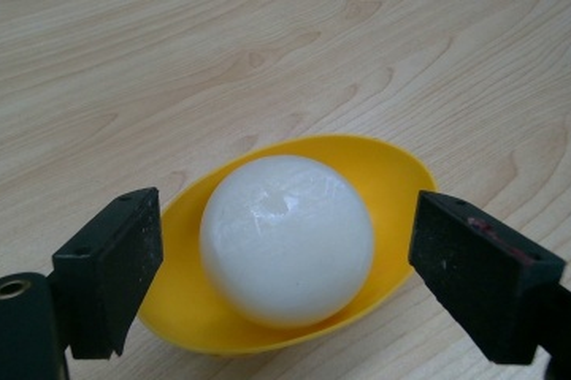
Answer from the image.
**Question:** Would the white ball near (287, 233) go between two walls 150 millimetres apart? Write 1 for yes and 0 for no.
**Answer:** 1

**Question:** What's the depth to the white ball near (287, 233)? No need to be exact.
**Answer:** 117 millimetres or so.

